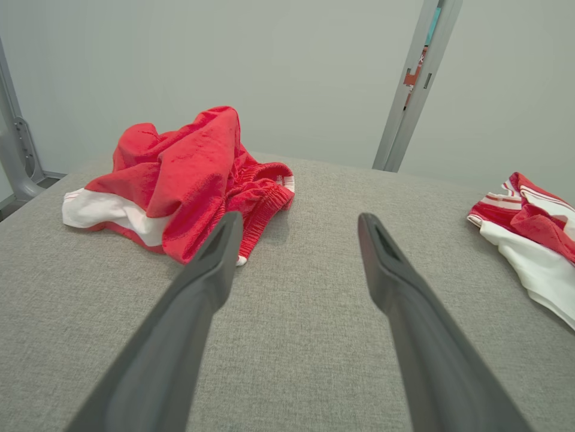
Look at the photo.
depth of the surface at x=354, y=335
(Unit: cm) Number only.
21.9
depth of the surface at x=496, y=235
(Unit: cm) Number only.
31.0
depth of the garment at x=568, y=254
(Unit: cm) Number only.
27.7
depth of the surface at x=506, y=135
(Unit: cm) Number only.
72.3
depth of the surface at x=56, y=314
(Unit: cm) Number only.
20.5
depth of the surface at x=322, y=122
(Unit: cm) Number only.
73.2
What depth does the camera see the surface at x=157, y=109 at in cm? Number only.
73.2
